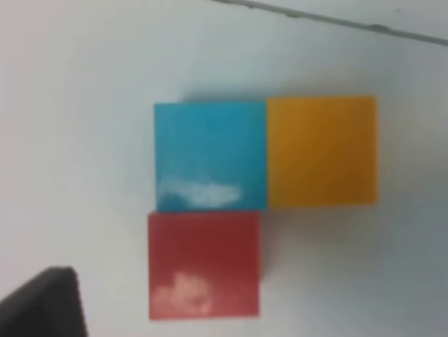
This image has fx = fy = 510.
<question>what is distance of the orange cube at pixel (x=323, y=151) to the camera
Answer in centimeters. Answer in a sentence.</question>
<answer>That's 18.3 centimeters.</answer>
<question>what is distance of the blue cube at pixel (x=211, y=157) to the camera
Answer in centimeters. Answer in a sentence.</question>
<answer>That's 18.3 centimeters.</answer>
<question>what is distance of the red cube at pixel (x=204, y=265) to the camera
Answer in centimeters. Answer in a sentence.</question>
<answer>That's 17.9 centimeters.</answer>
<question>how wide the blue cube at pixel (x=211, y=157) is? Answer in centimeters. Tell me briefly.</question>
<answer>Roughly 3.9 centimeters.</answer>
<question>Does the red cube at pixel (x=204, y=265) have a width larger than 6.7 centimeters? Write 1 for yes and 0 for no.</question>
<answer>0</answer>
